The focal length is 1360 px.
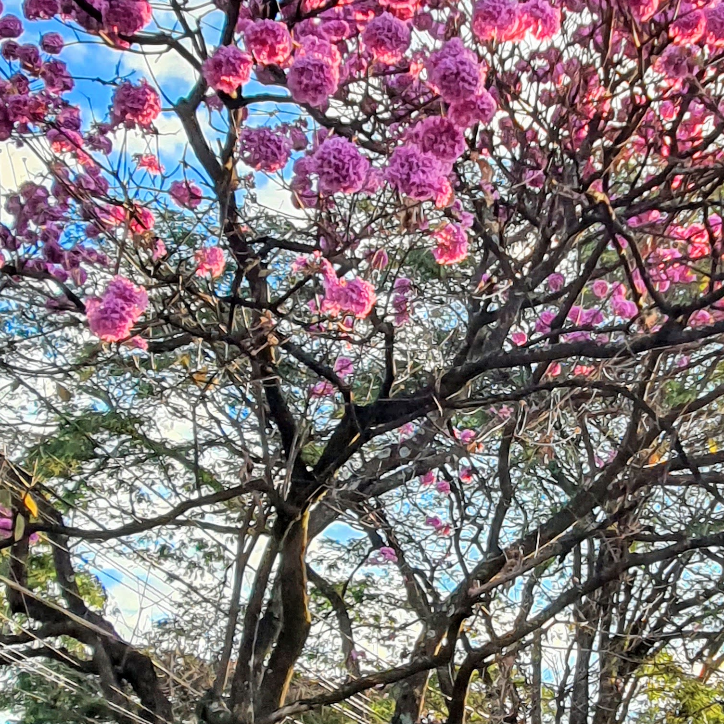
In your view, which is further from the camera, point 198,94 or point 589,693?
point 589,693

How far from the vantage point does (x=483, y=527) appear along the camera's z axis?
11640 millimetres

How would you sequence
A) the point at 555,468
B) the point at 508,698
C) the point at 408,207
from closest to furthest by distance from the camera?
the point at 408,207
the point at 555,468
the point at 508,698

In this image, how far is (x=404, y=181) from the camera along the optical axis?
15.6 feet

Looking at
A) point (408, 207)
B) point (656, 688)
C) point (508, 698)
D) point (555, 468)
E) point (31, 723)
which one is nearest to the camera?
point (408, 207)

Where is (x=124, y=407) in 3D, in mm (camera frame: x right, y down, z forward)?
(-1655, 330, 9800)

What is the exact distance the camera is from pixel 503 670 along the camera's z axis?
38.3 feet

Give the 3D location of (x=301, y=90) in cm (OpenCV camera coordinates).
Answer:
(-21, -99, 510)

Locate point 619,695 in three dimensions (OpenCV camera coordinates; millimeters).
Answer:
(2829, 3678, 14641)

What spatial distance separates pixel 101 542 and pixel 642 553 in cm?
357

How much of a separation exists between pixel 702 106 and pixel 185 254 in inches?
99.1

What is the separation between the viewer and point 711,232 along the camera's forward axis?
5.91 meters

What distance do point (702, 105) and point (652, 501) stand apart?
5.07 metres

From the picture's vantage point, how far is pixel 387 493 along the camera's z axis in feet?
35.2

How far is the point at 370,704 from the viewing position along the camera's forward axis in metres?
11.7

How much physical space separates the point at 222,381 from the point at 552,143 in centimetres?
224

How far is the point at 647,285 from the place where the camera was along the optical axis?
5.74m

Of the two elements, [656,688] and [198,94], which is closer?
[198,94]

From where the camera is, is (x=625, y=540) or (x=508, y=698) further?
(x=508, y=698)

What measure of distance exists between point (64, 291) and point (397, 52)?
8.28 ft

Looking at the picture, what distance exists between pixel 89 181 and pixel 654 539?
4100 mm

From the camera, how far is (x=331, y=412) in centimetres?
915

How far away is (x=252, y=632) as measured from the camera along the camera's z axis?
9733mm
